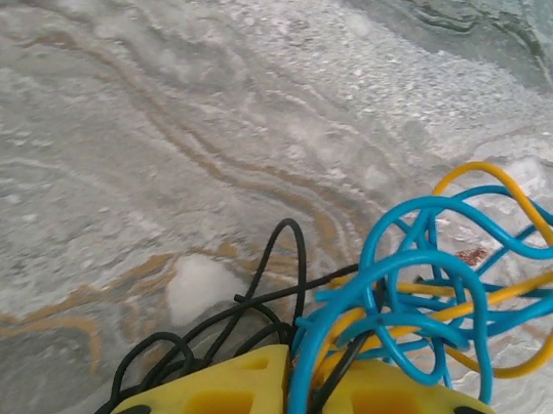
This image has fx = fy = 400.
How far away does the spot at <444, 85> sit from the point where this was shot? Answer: 6.5 in
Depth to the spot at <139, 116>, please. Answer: 4.9 in
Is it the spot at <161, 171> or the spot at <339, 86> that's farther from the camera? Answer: the spot at <339, 86>
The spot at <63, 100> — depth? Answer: 4.8 in
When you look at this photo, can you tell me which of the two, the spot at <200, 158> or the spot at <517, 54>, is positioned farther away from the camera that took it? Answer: the spot at <517, 54>
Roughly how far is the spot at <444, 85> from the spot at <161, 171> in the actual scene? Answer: 4.8 in
